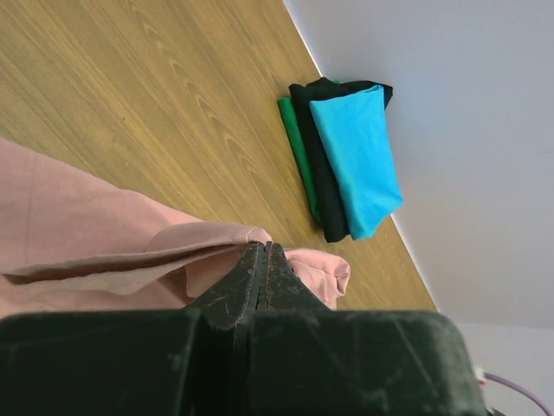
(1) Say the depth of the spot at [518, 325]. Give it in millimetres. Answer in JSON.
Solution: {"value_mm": 911}
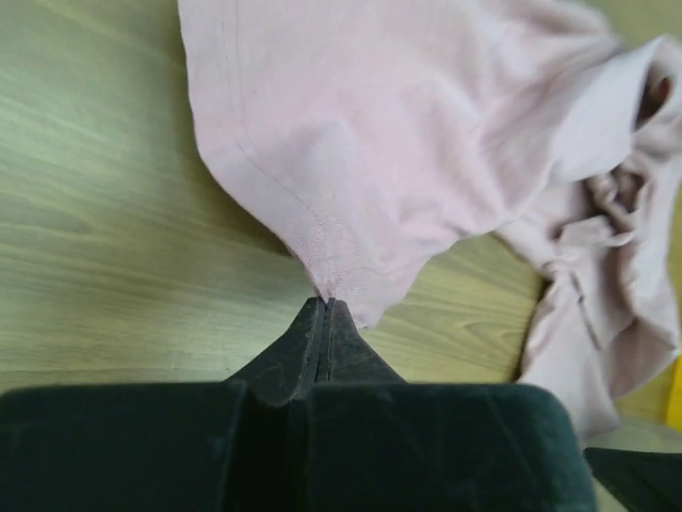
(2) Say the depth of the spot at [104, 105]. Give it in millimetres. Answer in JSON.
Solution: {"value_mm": 176}
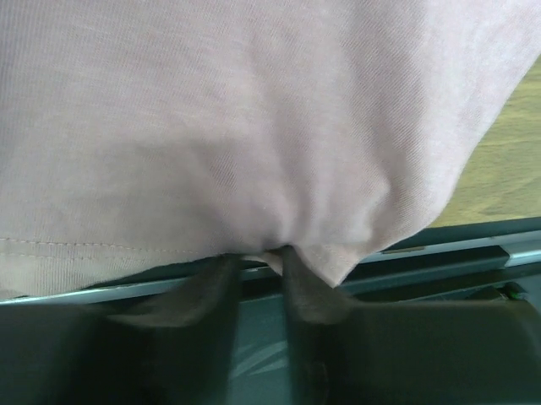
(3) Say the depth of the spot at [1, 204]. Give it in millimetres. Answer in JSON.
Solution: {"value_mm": 90}
